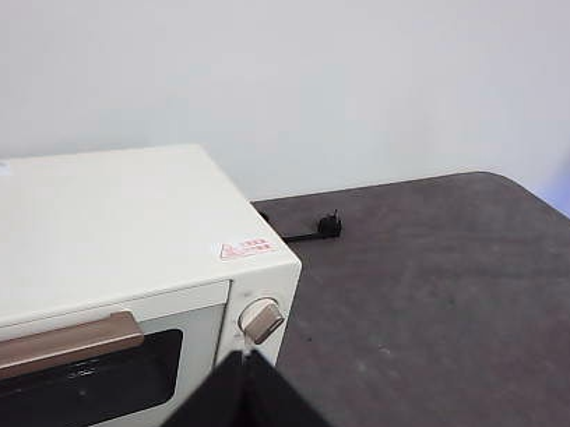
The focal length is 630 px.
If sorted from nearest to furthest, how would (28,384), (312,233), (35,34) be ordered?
1. (28,384)
2. (35,34)
3. (312,233)

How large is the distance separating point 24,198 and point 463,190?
32.00 inches

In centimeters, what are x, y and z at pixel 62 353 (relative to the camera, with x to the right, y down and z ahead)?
(-14.0, 8.9, 38.9)

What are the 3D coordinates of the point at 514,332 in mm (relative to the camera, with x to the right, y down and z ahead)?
(289, 152, 819)

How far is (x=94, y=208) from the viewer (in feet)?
1.663

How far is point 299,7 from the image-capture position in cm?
82.8

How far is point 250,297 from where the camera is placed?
1.623ft

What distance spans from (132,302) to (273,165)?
0.550m

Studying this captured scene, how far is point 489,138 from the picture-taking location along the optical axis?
117.7 cm

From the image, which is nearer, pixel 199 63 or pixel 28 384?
pixel 28 384

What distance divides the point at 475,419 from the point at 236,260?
0.359 metres

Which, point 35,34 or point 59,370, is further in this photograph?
point 35,34

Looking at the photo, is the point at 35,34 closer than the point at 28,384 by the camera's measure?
No

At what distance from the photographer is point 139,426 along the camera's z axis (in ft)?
1.725

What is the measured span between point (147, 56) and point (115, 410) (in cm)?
43.6

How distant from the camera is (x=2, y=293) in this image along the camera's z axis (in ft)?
1.326

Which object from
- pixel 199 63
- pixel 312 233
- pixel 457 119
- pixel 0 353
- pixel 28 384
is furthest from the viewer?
pixel 457 119

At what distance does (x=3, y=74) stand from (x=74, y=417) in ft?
1.317

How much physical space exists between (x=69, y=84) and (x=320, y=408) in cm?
46.2

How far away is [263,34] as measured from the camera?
2.702 ft

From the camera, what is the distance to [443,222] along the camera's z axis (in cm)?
101.9

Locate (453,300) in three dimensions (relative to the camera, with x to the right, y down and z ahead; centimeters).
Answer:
(22.1, 11.6, 84.9)

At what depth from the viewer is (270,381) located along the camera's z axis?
11.1 centimetres
